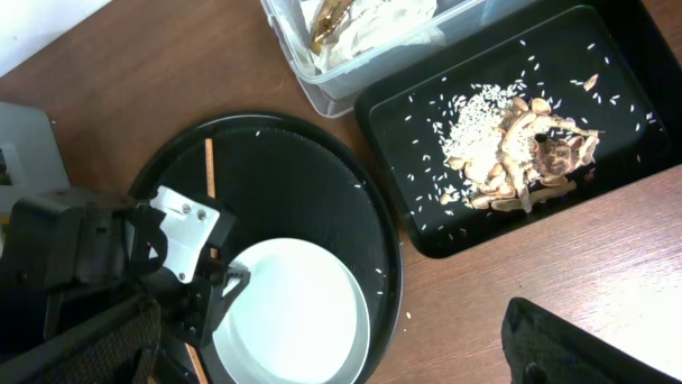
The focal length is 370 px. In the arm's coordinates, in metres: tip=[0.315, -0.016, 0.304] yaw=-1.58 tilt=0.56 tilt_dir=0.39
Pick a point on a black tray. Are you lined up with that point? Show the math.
Black tray: at (298, 192)
Where the gripper would land: (397, 236)
Offset right in the image ≈ -0.112 m
Offset up in the image ≈ 0.048 m
Image right, in the arm's axes = (cos(yaw), sin(yaw)) = (cos(-1.58), sin(-1.58)) = (-0.009, -1.000)
Image up, in the arm's axes = (-sin(yaw), cos(yaw)) = (1.000, -0.009)
Move = offset right · image right + offset up · image up = -0.112 · (-0.009, -1.000) + 0.048 · (1.000, -0.009) = (0.049, 0.112) m
Target = tip + move = (0.315, -0.016) + (0.049, 0.112) = (0.364, 0.096) m
Length of the move = √(0.049² + 0.112²) = 0.122 m
Lined up (within 0.02 m)? 0.122 ≥ 0.02, so no
